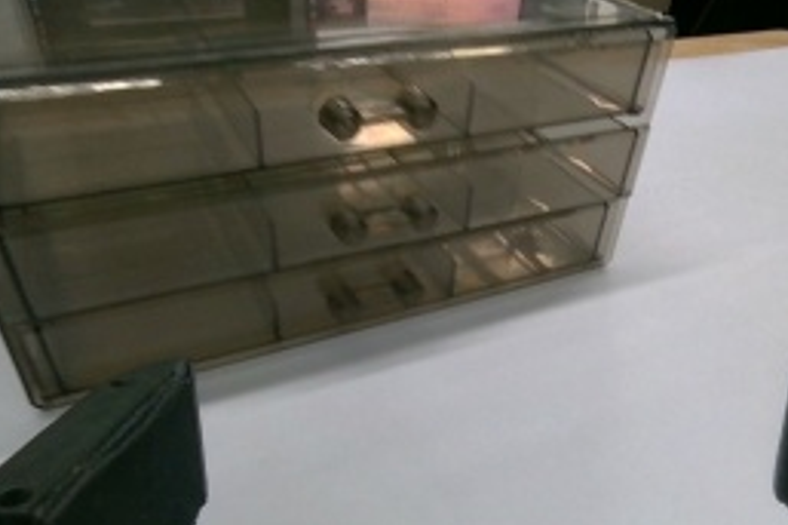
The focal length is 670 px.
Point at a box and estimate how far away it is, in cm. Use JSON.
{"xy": [262, 164], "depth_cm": 19.7}
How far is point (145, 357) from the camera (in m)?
0.225
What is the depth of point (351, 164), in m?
0.208
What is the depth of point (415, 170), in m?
0.220
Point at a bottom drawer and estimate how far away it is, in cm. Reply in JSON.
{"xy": [213, 323], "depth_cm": 22.8}
